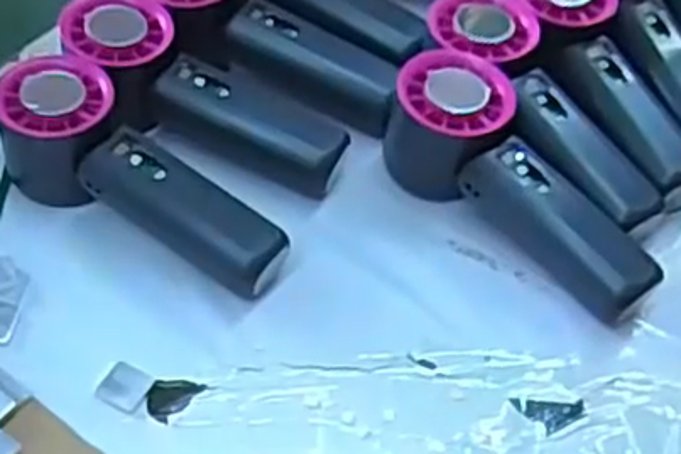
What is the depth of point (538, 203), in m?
0.468
